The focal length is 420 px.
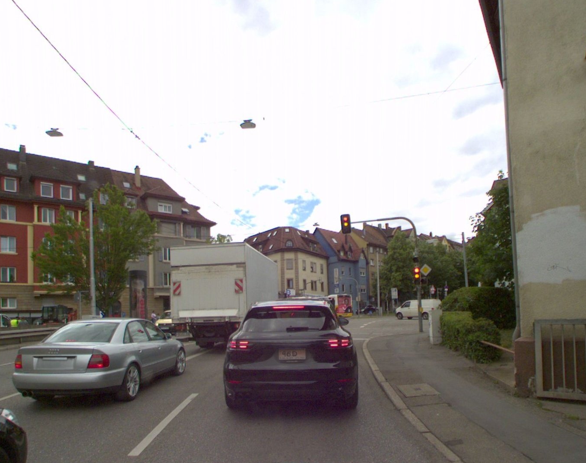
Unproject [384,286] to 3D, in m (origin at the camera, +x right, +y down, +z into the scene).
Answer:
(13.85, 8.64, 64.73)

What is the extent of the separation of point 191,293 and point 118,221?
17.1m

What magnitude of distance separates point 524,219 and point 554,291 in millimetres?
1154

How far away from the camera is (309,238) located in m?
78.7

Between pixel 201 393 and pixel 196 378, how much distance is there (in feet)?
4.79

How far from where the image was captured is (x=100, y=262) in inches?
1169

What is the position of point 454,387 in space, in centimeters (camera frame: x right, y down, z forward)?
(263, 252, 664)

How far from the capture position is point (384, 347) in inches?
500

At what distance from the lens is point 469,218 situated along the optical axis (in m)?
16.7

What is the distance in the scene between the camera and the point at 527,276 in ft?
21.0

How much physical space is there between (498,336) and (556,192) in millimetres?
3641

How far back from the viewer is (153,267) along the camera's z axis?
53095mm

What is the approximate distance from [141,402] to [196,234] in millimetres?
56953

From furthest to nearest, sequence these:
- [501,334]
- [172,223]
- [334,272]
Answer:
[334,272] > [172,223] > [501,334]

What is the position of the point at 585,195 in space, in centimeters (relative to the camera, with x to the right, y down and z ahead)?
(411, -45, 625)

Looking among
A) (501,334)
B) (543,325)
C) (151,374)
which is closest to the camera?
(543,325)

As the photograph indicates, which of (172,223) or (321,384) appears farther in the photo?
(172,223)

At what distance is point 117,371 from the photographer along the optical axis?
617 centimetres

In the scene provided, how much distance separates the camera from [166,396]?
673cm

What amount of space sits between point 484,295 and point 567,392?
35.4 ft

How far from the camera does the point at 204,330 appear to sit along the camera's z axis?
13.3 metres

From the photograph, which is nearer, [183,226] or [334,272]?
[183,226]

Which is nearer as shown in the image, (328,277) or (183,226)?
(183,226)
